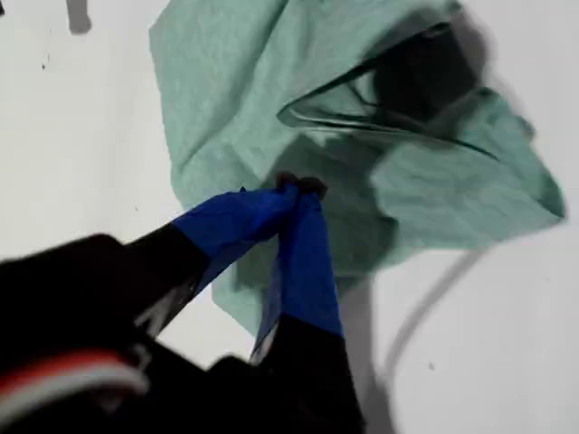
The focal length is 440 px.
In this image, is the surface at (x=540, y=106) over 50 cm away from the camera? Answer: No.
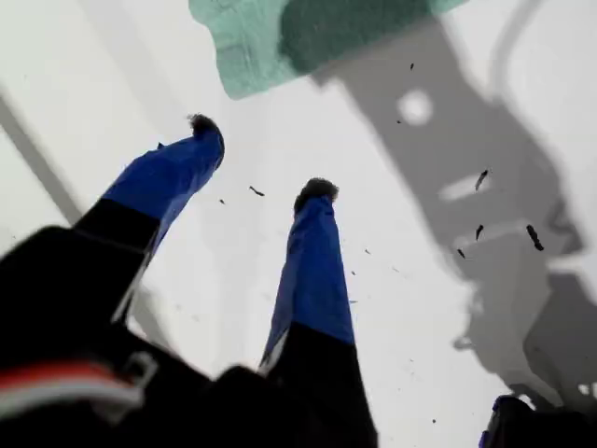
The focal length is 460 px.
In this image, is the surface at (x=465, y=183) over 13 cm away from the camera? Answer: Yes.
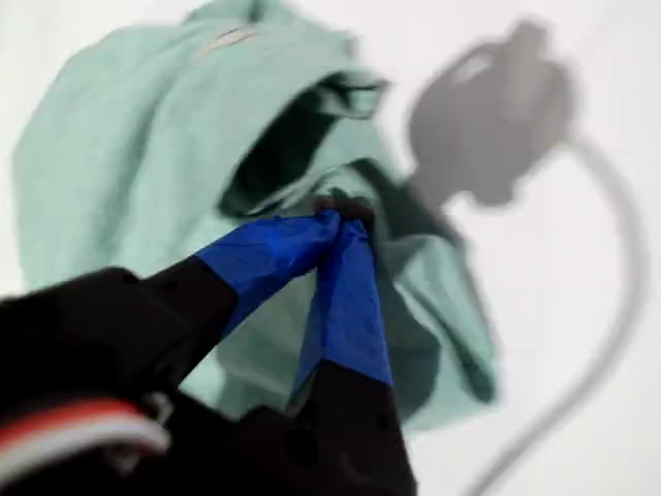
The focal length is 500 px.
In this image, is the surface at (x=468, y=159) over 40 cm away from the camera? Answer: No.
